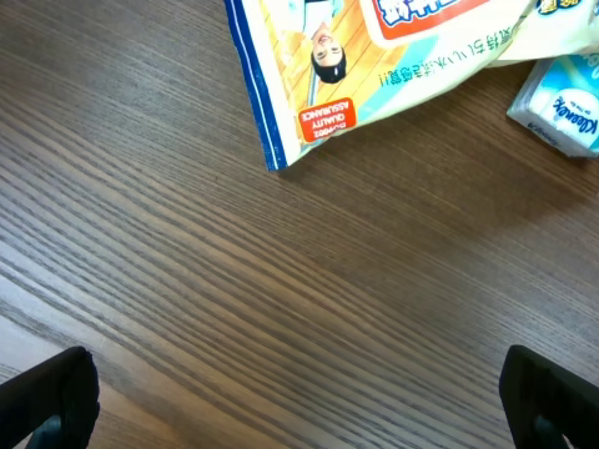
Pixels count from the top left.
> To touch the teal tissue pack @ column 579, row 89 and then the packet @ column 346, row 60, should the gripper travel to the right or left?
left
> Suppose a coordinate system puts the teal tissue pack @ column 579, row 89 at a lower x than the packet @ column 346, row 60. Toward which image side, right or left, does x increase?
left
